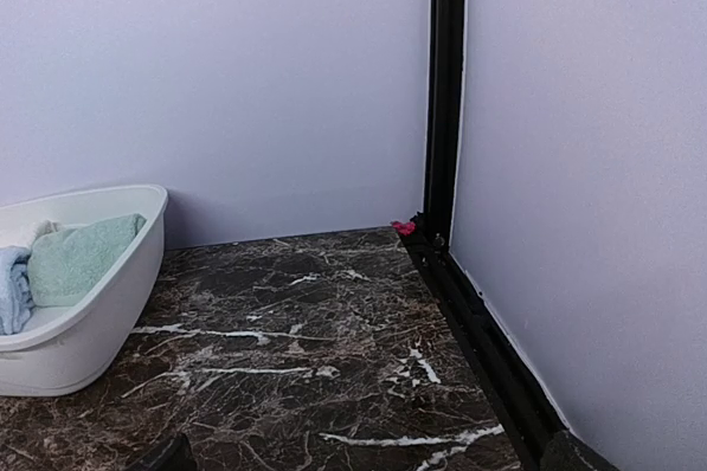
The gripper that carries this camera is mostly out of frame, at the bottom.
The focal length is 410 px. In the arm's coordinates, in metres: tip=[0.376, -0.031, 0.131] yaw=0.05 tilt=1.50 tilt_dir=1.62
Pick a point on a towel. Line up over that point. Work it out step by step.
Towel: at (69, 260)
Spot straight below the gripper: below the image
Error right in the image ~ -0.305 m
Error up in the image ~ 0.233 m
Image right, in the arm's axes = (cos(yaw), sin(yaw)) = (cos(0.05), sin(0.05)) = (0.999, 0.050)
Image up, in the arm's axes = (-sin(yaw), cos(yaw)) = (-0.050, 0.999)
Move = error right * image right + error up * image up = -0.305 * (0.999, 0.050) + 0.233 * (-0.050, 0.999) = (-0.316, 0.218) m
New position = tip + move = (0.376, -0.031) + (-0.316, 0.218) = (0.060, 0.187) m
Length of the move = sqrt((-0.316)**2 + 0.218**2) = 0.384 m
Lined up already (within 0.02 m)? 0.384 >= 0.02, so no
